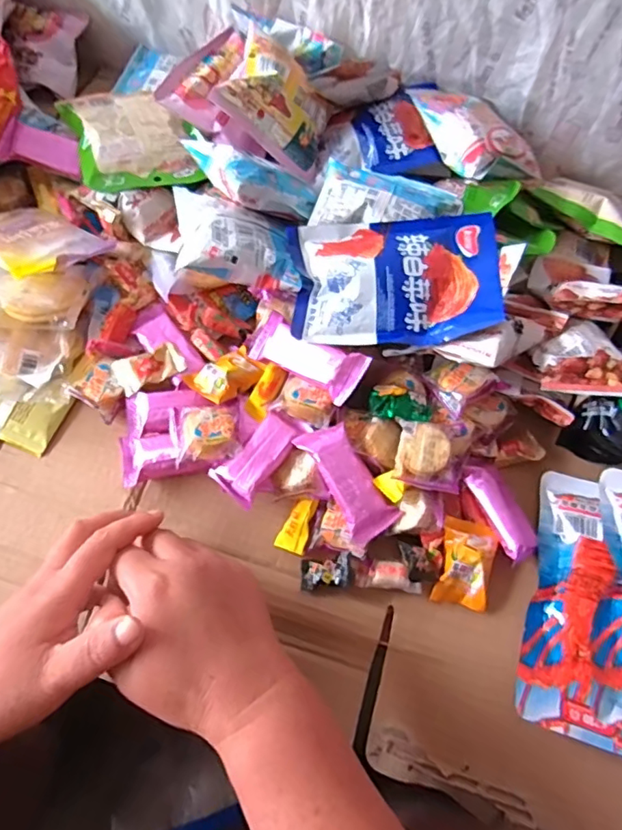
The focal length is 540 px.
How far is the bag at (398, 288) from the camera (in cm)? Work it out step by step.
Edge pixels: (296, 300), (501, 285)
Physical size: about 17.2 cm
Size in the image = sqrt((501 - 296)^2 + (300 - 285)^2) = 206 px
Depth = focal length * physical size / size in the image = 540 * 17.2 / 206 = 45.1 cm
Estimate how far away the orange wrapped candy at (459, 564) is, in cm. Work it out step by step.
Edge pixels: (473, 522), (457, 605)
Physical size: about 6.7 cm
Size in the image = sqrt((473 - 457)^2 + (605 - 522)^2) = 85 px
Depth = focal length * physical size / size in the image = 540 * 6.7 / 85 = 42.6 cm
